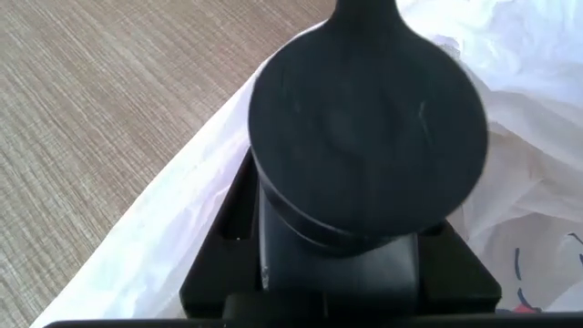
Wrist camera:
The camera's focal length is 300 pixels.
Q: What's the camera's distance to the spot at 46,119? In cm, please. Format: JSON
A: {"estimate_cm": 13.3}
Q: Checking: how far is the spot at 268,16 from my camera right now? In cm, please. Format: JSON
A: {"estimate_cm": 16.7}
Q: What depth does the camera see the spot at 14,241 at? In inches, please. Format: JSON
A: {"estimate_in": 4.6}
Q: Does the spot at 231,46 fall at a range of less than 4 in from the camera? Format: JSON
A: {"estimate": false}
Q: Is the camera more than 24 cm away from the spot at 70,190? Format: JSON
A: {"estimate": false}
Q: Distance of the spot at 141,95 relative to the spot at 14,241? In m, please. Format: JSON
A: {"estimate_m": 0.079}
